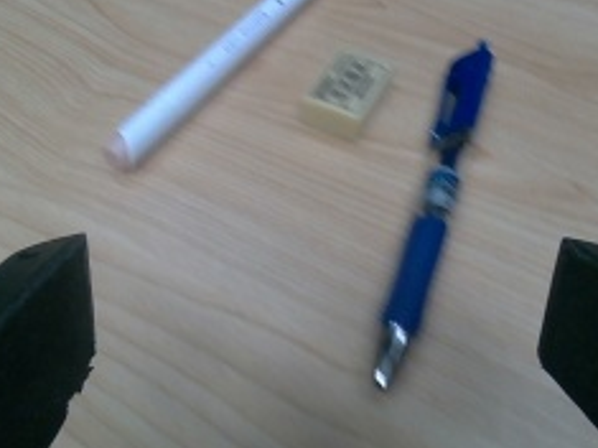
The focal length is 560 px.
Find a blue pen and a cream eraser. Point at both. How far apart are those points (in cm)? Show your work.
Blue pen: at (469, 70), depth ≈ 20.4 cm
Cream eraser: at (342, 98), depth ≈ 19.3 cm
Gap in the image plane ≈ 5.1 cm
Depth gap = 20.4 - 19.3 = 1.1 cm
Straight-line distance = √(gap in the image plane² + depth gap²) = √(5.1² + 1.1²) = 5.2 cm
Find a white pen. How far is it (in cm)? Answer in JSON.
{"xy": [192, 85], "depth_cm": 20.1}
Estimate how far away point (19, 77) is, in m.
0.22
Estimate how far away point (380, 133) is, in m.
0.20
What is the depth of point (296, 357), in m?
0.15
